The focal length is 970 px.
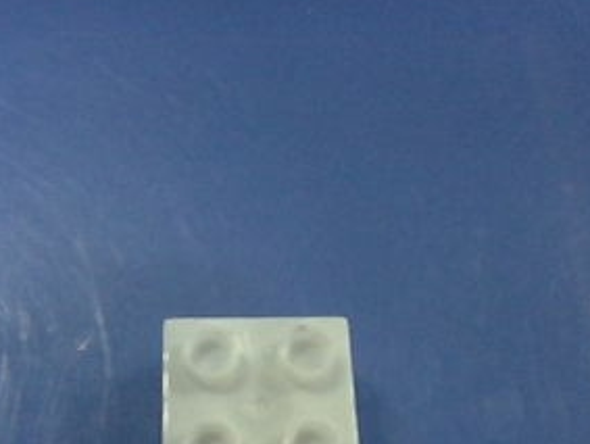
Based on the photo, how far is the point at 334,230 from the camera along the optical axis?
0.20 meters

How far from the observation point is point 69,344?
18.1cm

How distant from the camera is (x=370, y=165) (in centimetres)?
20.8

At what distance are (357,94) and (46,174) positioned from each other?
2.74 inches

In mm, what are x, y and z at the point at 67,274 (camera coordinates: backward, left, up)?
(-189, 45, -10)

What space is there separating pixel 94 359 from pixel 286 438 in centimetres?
4.6

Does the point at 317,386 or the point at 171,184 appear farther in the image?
the point at 171,184

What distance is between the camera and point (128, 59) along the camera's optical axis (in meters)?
0.21

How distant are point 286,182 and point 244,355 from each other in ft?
0.17

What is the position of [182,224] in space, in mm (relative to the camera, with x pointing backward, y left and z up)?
(-196, 23, 0)

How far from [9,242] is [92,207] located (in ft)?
0.06

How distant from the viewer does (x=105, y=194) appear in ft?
0.65

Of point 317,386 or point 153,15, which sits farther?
point 153,15

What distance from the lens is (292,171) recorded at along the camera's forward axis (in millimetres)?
205

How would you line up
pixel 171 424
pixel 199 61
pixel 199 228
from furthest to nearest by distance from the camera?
pixel 199 61
pixel 199 228
pixel 171 424

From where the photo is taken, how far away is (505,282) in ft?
0.65

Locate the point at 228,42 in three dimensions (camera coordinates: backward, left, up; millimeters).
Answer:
(-220, 15, 40)

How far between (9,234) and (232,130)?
0.05 m

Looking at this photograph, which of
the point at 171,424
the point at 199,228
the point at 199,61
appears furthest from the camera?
the point at 199,61

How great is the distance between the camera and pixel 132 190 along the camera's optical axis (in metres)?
0.20

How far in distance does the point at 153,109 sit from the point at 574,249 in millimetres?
92

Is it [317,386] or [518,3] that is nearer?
[317,386]

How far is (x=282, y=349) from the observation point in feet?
0.53
